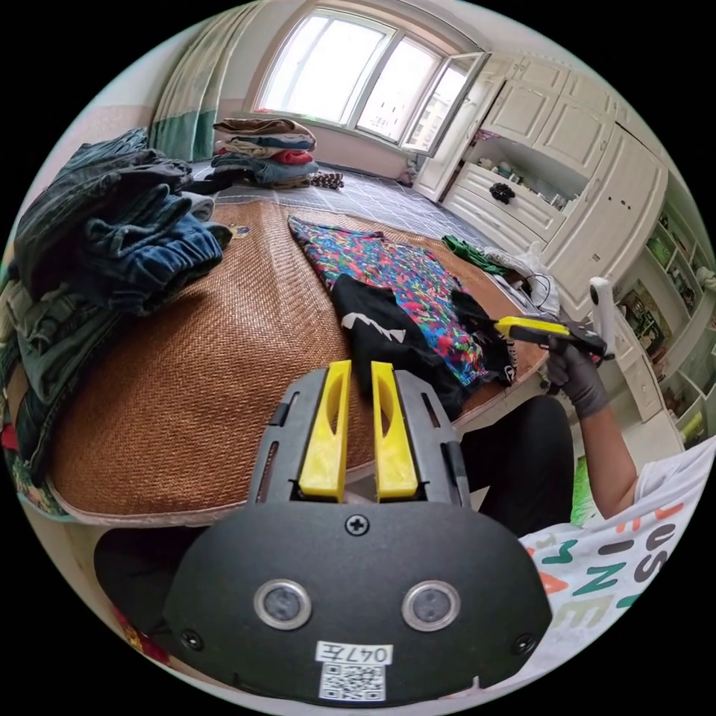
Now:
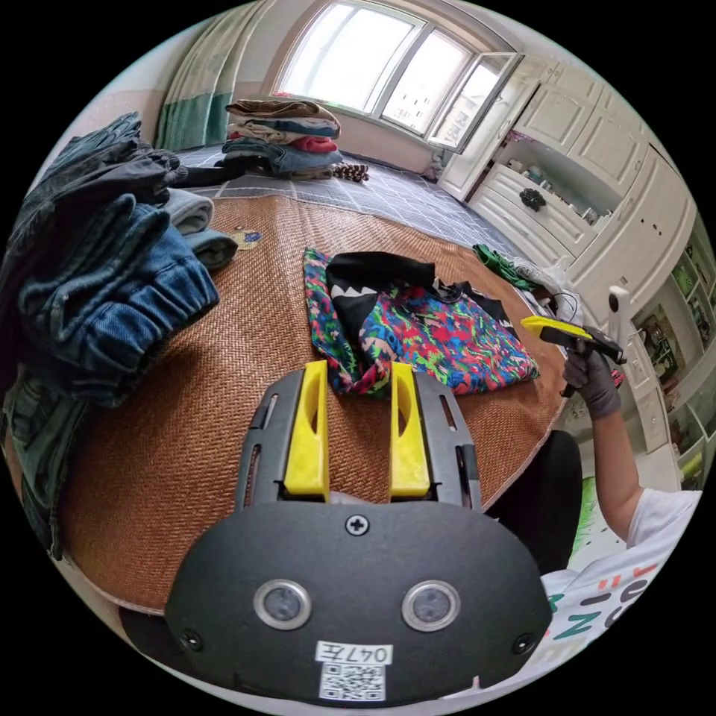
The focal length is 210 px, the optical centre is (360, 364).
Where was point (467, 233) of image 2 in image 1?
[439, 228]
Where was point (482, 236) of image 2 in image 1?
[455, 231]
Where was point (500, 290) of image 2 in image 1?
[469, 274]
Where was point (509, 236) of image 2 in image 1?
[482, 230]
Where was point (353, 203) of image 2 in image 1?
[328, 205]
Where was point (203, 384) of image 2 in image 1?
[207, 312]
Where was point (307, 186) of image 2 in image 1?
[288, 194]
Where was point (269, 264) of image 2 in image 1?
[257, 246]
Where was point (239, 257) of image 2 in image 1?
[233, 243]
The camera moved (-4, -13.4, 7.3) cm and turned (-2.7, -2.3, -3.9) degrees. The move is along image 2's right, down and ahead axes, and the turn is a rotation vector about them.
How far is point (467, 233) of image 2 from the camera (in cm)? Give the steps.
Match in image 1: (439, 228)
Lens distortion: too large to triangulate
Depth ~ 134.9 cm
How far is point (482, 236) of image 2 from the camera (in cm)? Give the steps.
Match in image 1: (455, 231)
Lens distortion: too large to triangulate
Depth ~ 157.9 cm
